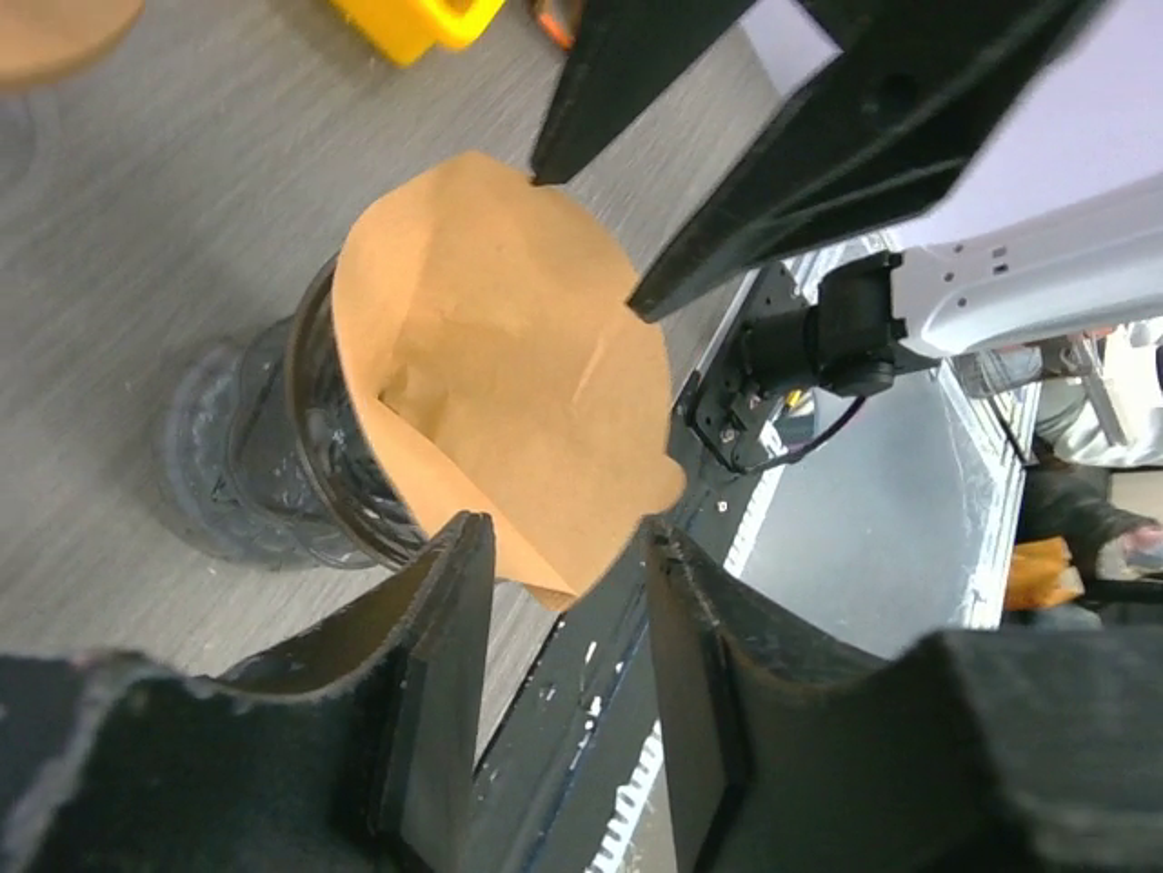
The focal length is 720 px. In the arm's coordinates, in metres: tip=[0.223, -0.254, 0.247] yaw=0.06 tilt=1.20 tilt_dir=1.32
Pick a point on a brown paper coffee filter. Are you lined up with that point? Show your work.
Brown paper coffee filter: pixel (511, 386)
Spot straight below the gripper: (270, 563)
Offset right in the image ~ 0.025 m
Offset up in the image ~ 0.050 m
Image right, in the arm's axes = (cos(yaw), sin(yaw)) = (cos(0.06), sin(0.06)) = (0.998, 0.060)
Image up, in the arm's axes = (-sin(yaw), cos(yaw)) = (-0.060, 0.998)
Move = offset right * image right + offset up * image up = 0.025 * (0.998, 0.060) + 0.050 * (-0.060, 0.998) = (0.022, 0.051) m
New position = tip + move = (0.223, -0.254) + (0.022, 0.051) = (0.245, -0.203) m
Distance to move = sqrt(0.022**2 + 0.051**2) = 0.056 m
Lined up (within 0.02 m)? 0.056 >= 0.02, so no
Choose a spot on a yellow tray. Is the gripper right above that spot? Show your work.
Yellow tray: pixel (402, 28)
Spot straight below the gripper: (270, 563)
Offset right in the image ~ 0.034 m
Offset up in the image ~ 0.274 m
Image right, in the arm's axes = (cos(yaw), sin(yaw)) = (cos(0.06), sin(0.06)) = (0.998, 0.060)
Image up, in the arm's axes = (-sin(yaw), cos(yaw)) = (-0.060, 0.998)
Move = offset right * image right + offset up * image up = 0.034 * (0.998, 0.060) + 0.274 * (-0.060, 0.998) = (0.017, 0.275) m
New position = tip + move = (0.223, -0.254) + (0.017, 0.275) = (0.240, 0.021) m
Distance to move = sqrt(0.017**2 + 0.275**2) = 0.276 m
Lined up (within 0.02 m)? 0.276 >= 0.02, so no
